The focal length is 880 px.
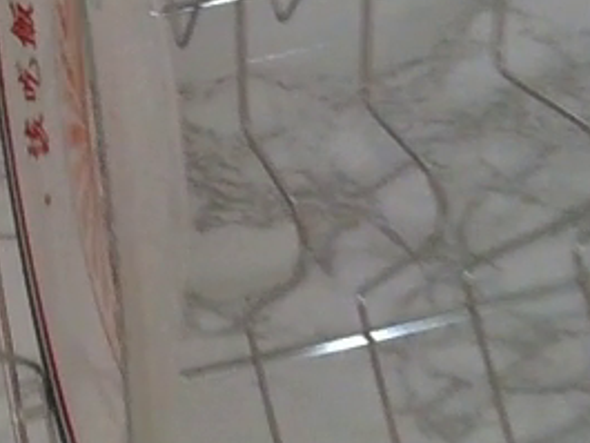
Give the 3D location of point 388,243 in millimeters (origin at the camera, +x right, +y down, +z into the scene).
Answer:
(28, 7, 278)

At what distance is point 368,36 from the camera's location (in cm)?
29.0

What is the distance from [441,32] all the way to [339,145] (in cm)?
5.1

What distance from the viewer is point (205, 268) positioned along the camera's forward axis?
0.904 ft

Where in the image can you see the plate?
(81, 174)

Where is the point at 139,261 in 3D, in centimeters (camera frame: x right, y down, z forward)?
(-2.1, 0.5, 11.7)

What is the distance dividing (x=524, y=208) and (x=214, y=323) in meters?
0.103

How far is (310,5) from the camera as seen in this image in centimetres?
29.2

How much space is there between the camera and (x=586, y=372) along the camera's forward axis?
270 mm

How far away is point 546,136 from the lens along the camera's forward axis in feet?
0.932

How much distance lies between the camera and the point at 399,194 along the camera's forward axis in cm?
28.0

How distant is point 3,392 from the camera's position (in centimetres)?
26.8

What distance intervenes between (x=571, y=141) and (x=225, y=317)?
0.399ft

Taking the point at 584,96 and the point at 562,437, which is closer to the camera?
the point at 562,437

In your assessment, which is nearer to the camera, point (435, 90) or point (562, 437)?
point (562, 437)

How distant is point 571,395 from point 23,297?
6.69 inches

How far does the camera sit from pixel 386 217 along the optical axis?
0.915 feet
